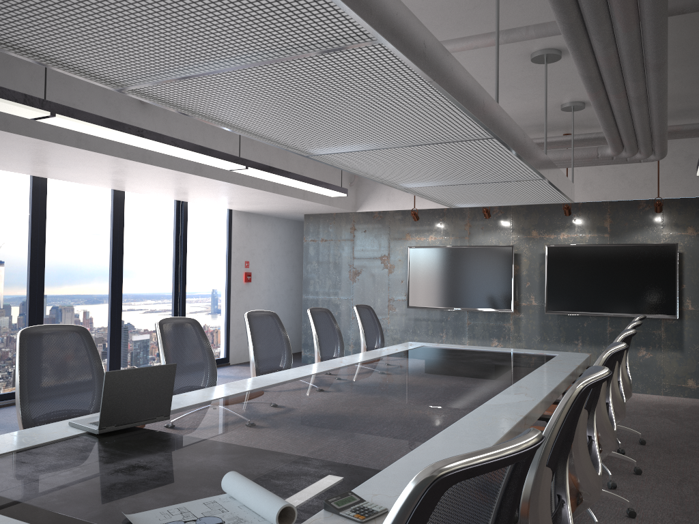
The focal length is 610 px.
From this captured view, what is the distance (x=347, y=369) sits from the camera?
466 centimetres

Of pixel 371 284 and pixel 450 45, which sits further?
pixel 371 284

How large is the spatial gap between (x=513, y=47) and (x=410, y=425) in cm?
341

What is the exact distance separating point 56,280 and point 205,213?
2740 mm

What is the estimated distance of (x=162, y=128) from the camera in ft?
20.1

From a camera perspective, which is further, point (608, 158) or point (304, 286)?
point (304, 286)

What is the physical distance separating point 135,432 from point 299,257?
9191mm

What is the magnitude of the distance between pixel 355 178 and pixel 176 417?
705 cm

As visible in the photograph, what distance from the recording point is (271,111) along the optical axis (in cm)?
317

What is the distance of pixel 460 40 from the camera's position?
436cm

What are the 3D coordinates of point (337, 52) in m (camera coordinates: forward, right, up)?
(2.33, -0.05, 0.81)

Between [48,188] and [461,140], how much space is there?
18.0 ft

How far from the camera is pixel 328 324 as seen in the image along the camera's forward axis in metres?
5.81

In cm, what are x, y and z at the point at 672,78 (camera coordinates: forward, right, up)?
(564, 301, 171)

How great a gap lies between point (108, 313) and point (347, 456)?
6.37 meters

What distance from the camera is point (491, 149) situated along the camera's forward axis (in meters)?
4.01

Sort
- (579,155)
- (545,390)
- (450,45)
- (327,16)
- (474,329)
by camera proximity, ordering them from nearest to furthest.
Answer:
(327,16)
(545,390)
(450,45)
(579,155)
(474,329)

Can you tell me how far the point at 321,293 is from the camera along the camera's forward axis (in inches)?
400

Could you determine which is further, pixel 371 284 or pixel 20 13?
pixel 371 284

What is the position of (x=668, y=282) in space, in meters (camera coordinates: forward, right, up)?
(7.67, 4.04, -0.26)

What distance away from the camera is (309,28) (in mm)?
2104

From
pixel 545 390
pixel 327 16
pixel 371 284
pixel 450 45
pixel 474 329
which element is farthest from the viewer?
pixel 371 284

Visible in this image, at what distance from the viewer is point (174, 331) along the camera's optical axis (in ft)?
13.2
